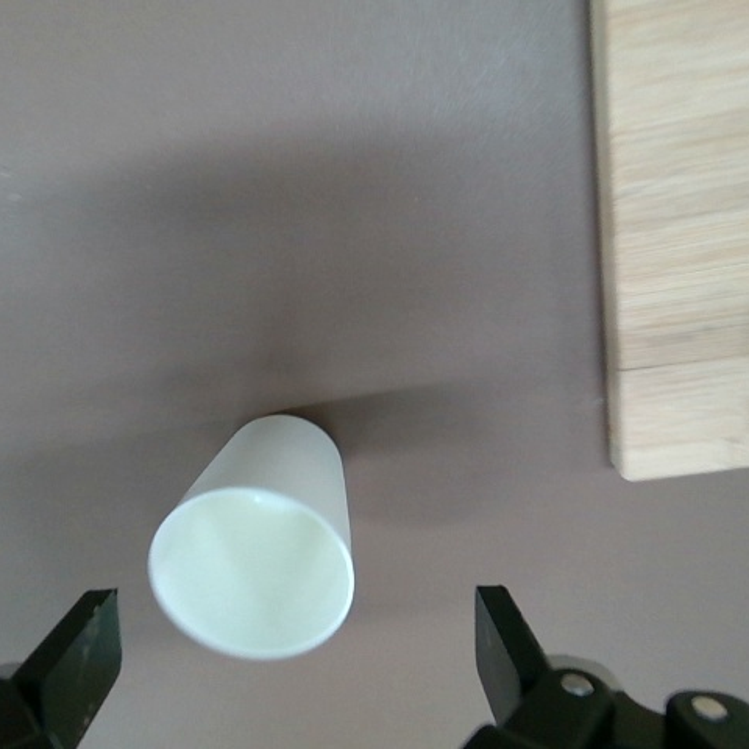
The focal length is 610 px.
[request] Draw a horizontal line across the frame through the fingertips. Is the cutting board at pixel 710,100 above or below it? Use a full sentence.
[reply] The cutting board at pixel 710,100 appears above the fingertips in the frame.
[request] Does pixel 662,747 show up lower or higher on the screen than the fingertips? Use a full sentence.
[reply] Pixel 662,747 is lower in the shot.
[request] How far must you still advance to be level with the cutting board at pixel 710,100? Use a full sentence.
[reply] Counting only the direction the gripper points, the cutting board at pixel 710,100 is ahead of the jaw tips by 6.4 cm.
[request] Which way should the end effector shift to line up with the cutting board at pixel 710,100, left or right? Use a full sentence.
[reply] To center on the cutting board at pixel 710,100, the arm must translate right.
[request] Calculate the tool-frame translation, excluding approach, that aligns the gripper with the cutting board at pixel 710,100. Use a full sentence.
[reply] To center the cutting board at pixel 710,100 on the tool axis, the gripper moves 14.3 cm right and 15.1 cm up.
